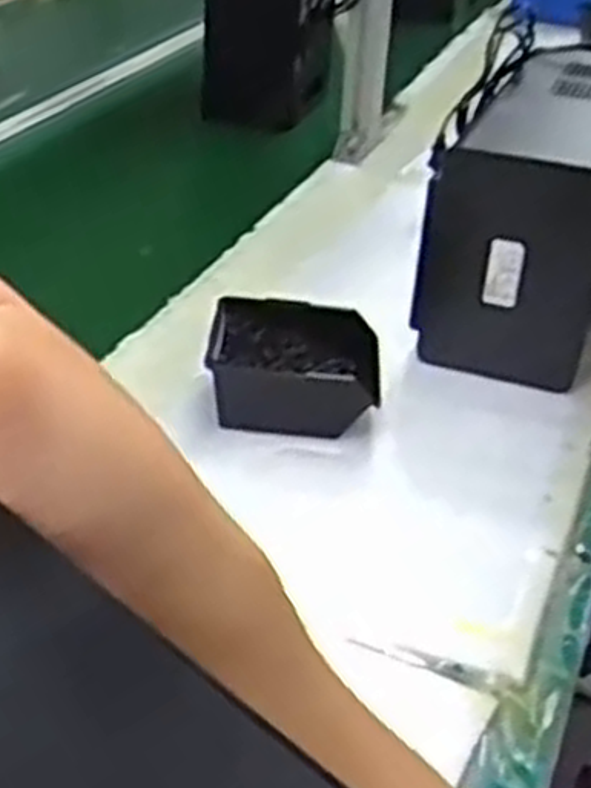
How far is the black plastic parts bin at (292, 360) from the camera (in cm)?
91.9
